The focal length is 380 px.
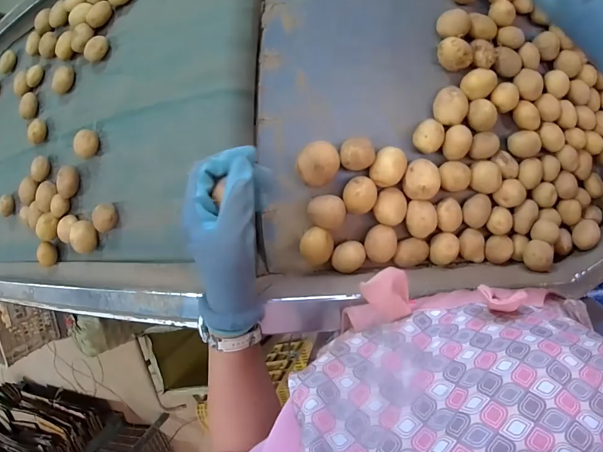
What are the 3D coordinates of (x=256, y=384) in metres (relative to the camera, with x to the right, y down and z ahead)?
(-0.050, 0.152, 0.348)

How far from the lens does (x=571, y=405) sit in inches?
6.31

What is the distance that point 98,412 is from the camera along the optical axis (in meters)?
1.764

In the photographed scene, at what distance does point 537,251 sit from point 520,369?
282 millimetres

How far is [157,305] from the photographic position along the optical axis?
0.442 meters

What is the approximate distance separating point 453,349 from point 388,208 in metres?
0.231

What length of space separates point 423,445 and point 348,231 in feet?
1.068

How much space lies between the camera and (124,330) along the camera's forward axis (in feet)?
3.953

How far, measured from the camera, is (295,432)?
23.7 cm

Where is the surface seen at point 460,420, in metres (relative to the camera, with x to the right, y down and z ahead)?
(0.091, 0.118, 0.191)

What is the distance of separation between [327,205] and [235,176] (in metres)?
0.150

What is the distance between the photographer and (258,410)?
0.338m

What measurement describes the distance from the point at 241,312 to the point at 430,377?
0.177 meters

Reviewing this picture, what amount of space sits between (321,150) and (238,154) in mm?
142

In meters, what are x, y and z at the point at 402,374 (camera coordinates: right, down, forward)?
(0.069, 0.107, 0.250)

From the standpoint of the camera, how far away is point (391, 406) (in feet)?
0.747

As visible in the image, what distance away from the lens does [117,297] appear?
0.465m

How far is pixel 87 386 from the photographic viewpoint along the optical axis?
1.915 m

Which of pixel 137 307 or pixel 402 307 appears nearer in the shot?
pixel 402 307
